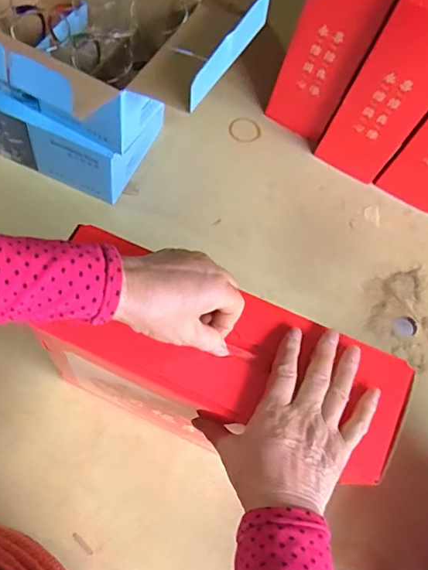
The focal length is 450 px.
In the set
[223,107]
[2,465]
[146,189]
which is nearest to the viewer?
[2,465]

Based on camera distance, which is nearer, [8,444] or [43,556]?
[43,556]

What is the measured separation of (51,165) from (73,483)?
507 mm

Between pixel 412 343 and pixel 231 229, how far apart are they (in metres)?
0.333

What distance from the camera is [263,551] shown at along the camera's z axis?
305 millimetres

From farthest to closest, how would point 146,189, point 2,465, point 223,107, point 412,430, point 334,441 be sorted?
point 223,107
point 146,189
point 412,430
point 2,465
point 334,441

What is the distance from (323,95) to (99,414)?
0.617m

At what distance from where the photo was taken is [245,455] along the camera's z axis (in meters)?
0.362

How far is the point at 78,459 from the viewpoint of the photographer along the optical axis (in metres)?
0.582

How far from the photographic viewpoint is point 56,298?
0.955 feet

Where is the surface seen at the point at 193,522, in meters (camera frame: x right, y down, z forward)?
(-0.030, 0.329, 0.580)

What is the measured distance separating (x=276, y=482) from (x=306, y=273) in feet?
1.553

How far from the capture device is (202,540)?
0.570m

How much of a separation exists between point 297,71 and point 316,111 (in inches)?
2.82

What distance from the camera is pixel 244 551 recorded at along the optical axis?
1.034 feet

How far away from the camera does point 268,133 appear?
88.7cm

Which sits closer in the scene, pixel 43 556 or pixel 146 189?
pixel 43 556

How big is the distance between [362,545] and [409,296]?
389 mm

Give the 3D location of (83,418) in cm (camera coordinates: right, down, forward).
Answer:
(-19.1, 19.6, 60.7)

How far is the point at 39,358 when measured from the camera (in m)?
0.633

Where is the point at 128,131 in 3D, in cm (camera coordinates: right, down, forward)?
(-12.8, -20.8, 66.3)

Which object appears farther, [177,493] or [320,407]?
[177,493]

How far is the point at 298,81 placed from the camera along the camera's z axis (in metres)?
0.820
